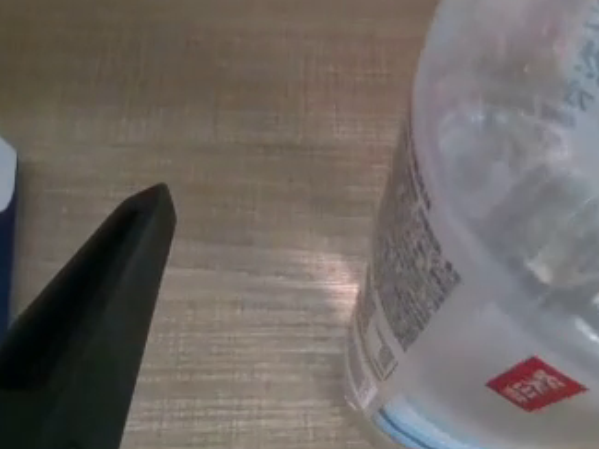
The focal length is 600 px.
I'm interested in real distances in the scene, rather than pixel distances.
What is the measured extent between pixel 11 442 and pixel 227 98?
17.8 cm

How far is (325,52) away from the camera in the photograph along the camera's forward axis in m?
0.244

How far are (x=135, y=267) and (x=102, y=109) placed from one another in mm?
142

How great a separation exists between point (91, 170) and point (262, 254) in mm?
67

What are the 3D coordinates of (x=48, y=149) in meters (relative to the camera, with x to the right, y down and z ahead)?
(-0.087, -0.026, 0.219)

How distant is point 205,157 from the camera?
0.223 meters

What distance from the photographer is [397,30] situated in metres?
0.249

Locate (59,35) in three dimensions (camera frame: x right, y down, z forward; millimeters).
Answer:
(-90, -72, 239)

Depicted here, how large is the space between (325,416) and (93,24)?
0.173 metres

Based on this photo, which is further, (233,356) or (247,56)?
(247,56)

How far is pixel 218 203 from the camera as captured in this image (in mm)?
216

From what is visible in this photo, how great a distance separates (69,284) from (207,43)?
0.172 m

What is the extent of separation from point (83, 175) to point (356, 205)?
0.096m

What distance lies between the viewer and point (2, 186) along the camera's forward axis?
0.656 feet

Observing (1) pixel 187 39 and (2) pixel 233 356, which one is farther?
(1) pixel 187 39

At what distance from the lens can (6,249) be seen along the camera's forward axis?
0.198m

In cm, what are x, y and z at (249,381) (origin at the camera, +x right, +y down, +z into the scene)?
(-1.5, 5.0, 19.1)

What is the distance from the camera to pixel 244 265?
20.7 cm

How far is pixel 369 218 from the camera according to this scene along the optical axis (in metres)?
0.214

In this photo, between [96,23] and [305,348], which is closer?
[305,348]

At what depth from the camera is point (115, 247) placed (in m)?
0.101
